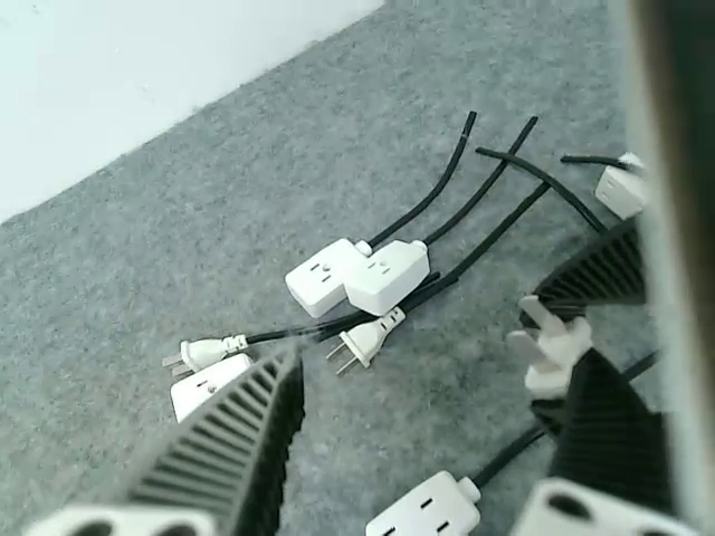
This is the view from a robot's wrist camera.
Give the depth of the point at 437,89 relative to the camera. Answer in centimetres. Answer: 39.5 centimetres.
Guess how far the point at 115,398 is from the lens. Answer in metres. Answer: 0.318 metres.
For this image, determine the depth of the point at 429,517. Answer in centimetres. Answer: 23.0 centimetres.
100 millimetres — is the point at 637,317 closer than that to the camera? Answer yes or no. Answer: No.
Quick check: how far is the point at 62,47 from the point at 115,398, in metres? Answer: 0.251 metres.
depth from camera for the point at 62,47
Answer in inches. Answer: 14.2 inches.
